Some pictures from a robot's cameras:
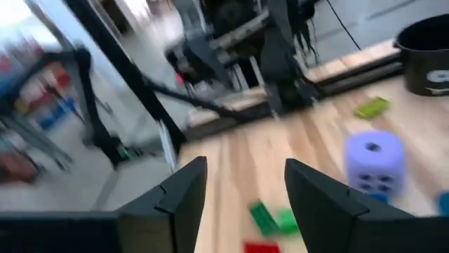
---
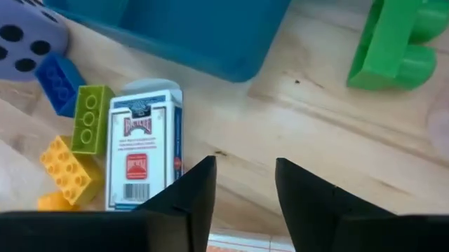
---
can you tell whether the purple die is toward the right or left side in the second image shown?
Left

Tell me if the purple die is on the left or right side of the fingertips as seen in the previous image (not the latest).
Right

